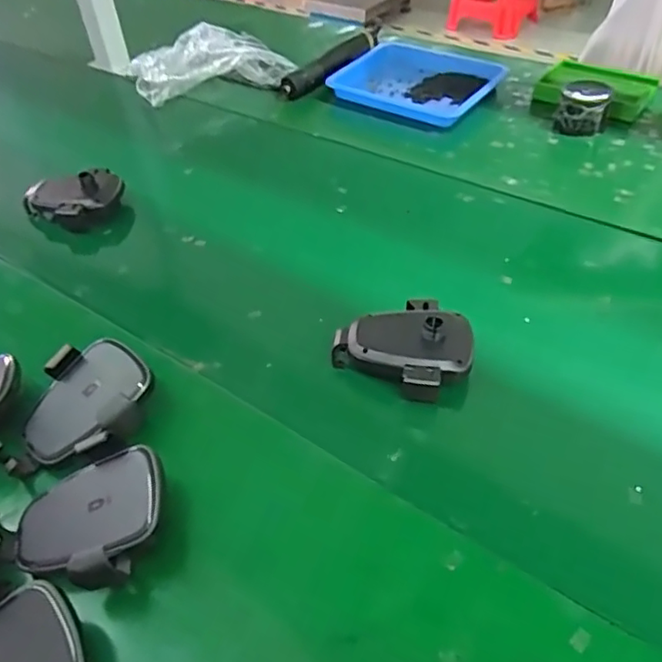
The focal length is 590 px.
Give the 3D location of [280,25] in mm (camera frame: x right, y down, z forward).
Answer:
(-107, -647, 1257)

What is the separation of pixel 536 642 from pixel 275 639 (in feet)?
0.500

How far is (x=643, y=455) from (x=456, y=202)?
1.126 ft

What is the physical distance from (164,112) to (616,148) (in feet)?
2.238

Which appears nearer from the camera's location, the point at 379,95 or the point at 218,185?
the point at 218,185

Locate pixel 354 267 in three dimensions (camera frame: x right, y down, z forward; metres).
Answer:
(0.024, -0.065, 0.605)

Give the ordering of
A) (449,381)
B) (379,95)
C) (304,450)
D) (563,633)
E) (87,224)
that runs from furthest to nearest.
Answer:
(379,95), (87,224), (449,381), (304,450), (563,633)

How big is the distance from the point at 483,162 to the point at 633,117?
0.220 meters

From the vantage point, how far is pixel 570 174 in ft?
2.282

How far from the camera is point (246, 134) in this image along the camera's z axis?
0.879m

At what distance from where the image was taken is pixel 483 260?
60.6 cm

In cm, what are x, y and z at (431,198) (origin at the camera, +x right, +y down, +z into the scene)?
(11.5, -15.2, 68.0)

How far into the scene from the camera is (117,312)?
0.577 m

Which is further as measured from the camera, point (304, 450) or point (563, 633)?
point (304, 450)

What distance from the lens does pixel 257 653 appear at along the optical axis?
0.338m

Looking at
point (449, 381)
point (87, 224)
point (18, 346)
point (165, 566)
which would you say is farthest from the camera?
point (87, 224)

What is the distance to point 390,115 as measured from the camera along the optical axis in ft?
2.755

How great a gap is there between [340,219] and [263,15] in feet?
2.672

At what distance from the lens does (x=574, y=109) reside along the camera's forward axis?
73.9 cm

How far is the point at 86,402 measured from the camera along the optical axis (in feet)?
1.469

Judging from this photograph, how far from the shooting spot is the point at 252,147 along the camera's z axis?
82.3 centimetres

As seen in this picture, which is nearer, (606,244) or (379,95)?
(606,244)

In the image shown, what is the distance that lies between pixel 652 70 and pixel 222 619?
999 mm
